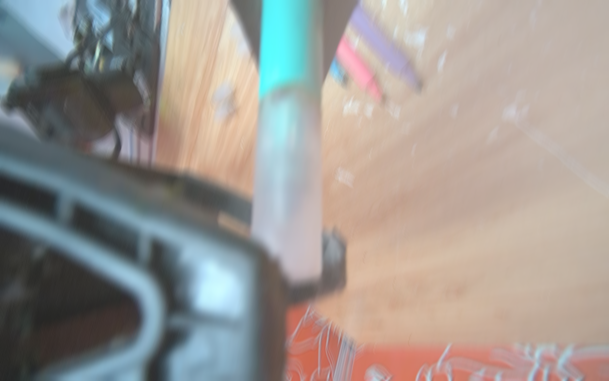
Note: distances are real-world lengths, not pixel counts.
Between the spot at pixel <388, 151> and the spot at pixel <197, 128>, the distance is 30.5 cm.
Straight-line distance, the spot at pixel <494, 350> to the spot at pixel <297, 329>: 45.6 cm.
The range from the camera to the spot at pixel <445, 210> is 27.1 cm.
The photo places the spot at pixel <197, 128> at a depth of 36.2 cm.
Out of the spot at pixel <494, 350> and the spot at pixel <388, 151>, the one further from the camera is the spot at pixel <494, 350>.
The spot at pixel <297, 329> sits 64.0 cm from the camera.
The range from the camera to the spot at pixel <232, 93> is 29.5 cm.
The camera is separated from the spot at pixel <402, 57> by 19.2 cm.
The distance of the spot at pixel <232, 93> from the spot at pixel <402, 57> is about 21.2 cm.
